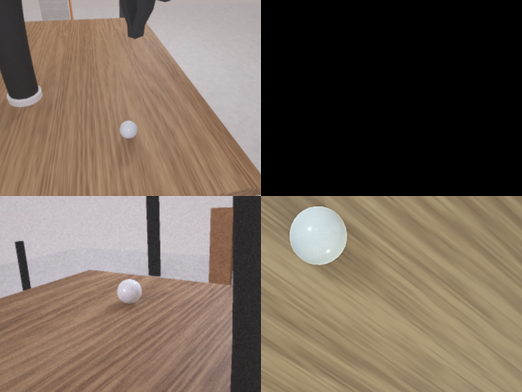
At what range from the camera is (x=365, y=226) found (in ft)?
1.053

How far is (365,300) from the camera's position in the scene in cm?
33.9

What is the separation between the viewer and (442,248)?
337mm

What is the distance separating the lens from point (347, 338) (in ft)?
1.138

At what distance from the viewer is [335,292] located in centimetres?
33.3

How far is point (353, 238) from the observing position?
12.68 inches

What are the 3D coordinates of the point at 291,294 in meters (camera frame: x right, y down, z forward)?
(-0.077, 0.000, 0.327)

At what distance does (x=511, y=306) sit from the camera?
1.190 feet

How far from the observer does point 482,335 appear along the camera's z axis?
0.367m

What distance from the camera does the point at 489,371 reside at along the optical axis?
0.379 m
